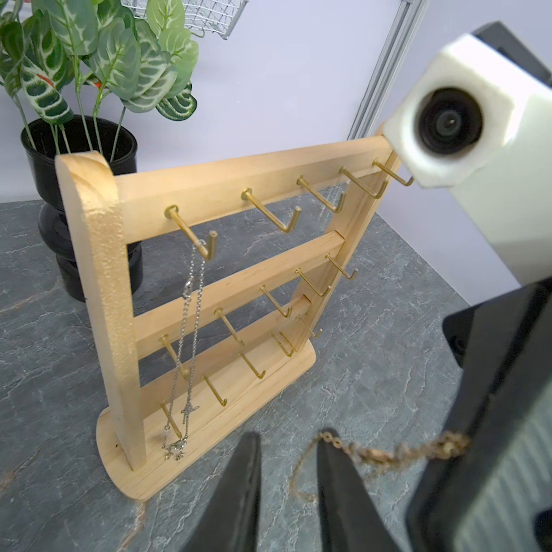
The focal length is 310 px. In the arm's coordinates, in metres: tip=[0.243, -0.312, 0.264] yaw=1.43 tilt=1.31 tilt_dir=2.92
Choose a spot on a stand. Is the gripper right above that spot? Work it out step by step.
Stand: pixel (106, 286)
Spot straight below the gripper: below the picture
Offset right in the picture ~ -0.073 m
Offset up in the picture ~ 0.053 m
Picture right, in the arm's axes = (cos(yaw), sin(yaw)) = (cos(1.43), sin(1.43)) = (0.140, 0.990)
Picture up, in the arm's axes = (-sin(yaw), cos(yaw)) = (-0.990, 0.140)
Move = offset right * picture right + offset up * picture up = -0.073 * (0.140, 0.990) + 0.053 * (-0.990, 0.140) = (-0.063, -0.065) m
Target = tip + move = (0.243, -0.312) + (-0.063, -0.065) = (0.180, -0.377) m
Distance to move = sqrt((-0.063)**2 + (-0.065)**2) = 0.091 m
Lined up (within 0.02 m)? 0.091 >= 0.02, so no
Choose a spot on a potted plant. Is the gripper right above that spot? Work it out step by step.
Potted plant: pixel (125, 62)
Spot straight below the gripper: below the picture
Offset right in the picture ~ -0.143 m
Offset up in the picture ~ 0.276 m
Picture right, in the arm's axes = (cos(yaw), sin(yaw)) = (cos(1.43), sin(1.43)) = (0.140, 0.990)
Picture up, in the arm's axes = (-sin(yaw), cos(yaw)) = (-0.990, 0.140)
Move = offset right * picture right + offset up * picture up = -0.143 * (0.140, 0.990) + 0.276 * (-0.990, 0.140) = (-0.293, -0.103) m
Target = tip + move = (0.243, -0.312) + (-0.293, -0.103) = (-0.050, -0.415) m
Distance to move = sqrt((-0.293)**2 + (-0.103)**2) = 0.311 m
Lined up (within 0.02 m)? 0.311 >= 0.02, so no
